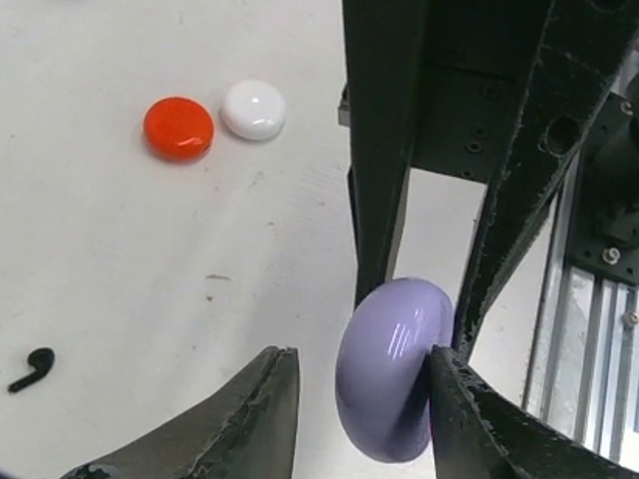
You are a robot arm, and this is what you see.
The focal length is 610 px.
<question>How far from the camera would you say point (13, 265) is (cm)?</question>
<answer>about 39.8 cm</answer>
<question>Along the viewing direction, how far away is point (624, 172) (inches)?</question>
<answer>about 19.2 in</answer>
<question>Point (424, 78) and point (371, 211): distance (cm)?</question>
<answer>about 4.0 cm</answer>
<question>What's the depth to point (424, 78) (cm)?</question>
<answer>about 16.8 cm</answer>
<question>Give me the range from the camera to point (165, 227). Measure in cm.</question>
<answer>about 43.0 cm</answer>
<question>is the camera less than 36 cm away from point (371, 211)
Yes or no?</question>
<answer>yes</answer>
